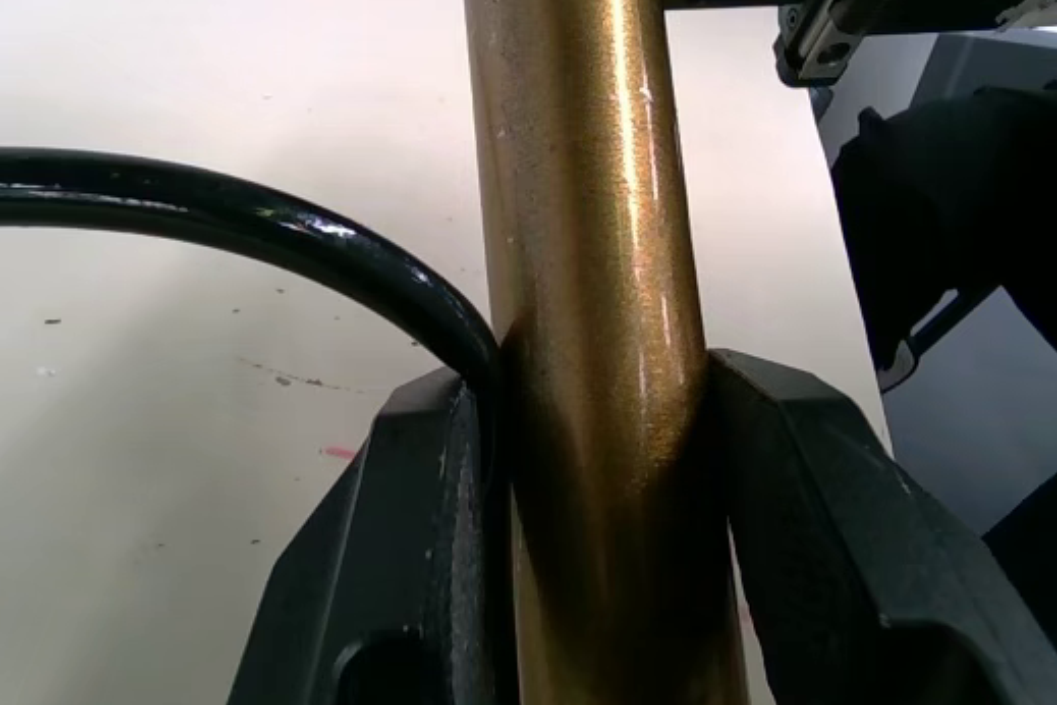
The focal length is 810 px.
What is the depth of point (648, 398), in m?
0.085
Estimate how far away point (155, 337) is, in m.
0.213
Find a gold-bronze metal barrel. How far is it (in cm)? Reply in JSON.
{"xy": [628, 638], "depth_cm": 8.1}
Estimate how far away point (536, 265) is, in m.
0.090
